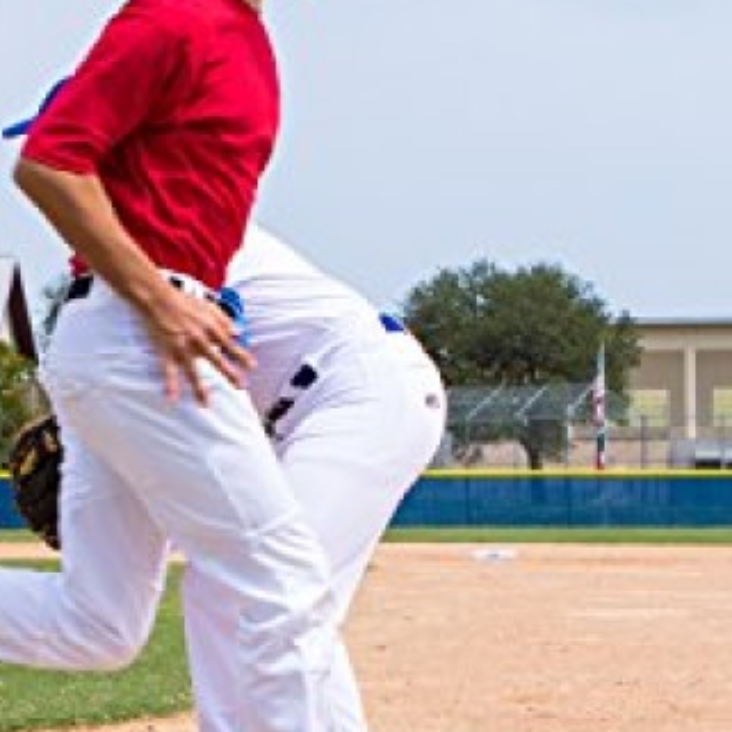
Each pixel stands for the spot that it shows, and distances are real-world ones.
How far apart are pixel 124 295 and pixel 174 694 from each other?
5.70 meters

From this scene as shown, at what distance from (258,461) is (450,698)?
17.6ft

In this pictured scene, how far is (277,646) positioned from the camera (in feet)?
14.7

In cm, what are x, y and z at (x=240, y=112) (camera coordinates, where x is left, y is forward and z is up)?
(23, 452, 47)

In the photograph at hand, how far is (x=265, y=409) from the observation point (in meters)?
5.25

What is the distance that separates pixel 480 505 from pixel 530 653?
34.9 meters

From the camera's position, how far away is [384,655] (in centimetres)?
1244

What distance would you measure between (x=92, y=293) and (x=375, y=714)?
479 centimetres

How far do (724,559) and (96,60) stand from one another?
2440 centimetres

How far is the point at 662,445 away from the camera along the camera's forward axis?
74394 millimetres

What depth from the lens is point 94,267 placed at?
439 centimetres

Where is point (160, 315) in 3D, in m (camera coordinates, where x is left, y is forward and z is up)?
(0.37, 4.38, 0.09)

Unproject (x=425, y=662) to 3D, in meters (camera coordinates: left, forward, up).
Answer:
(-0.28, 11.84, -1.42)

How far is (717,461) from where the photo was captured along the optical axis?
76.9 metres

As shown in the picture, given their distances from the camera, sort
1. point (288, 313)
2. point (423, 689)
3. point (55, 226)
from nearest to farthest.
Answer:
point (55, 226) → point (288, 313) → point (423, 689)

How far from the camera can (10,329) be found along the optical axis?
548 centimetres

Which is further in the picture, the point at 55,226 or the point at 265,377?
the point at 265,377

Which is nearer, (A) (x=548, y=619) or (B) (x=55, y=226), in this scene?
(B) (x=55, y=226)

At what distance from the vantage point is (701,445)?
80.2 meters

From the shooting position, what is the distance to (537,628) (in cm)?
1476

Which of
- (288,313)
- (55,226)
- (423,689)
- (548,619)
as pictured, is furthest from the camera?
(548,619)

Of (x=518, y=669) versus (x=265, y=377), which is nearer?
(x=265, y=377)

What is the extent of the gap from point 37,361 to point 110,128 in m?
0.78
